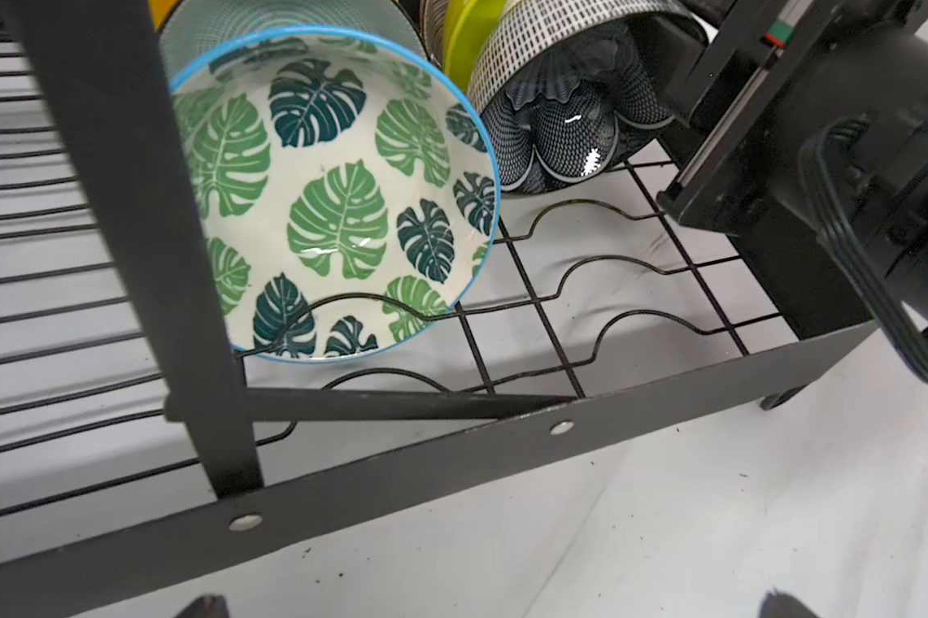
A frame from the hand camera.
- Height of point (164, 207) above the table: 6.3 inches
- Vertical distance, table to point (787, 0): 6.1 inches
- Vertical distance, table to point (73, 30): 7.2 inches
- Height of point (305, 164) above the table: 2.4 inches
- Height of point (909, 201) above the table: 5.4 inches
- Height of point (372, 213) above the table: 1.5 inches
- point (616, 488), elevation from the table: 0.0 inches
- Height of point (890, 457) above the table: 0.0 inches
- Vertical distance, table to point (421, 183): 2.2 inches
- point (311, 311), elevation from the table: 0.8 inches
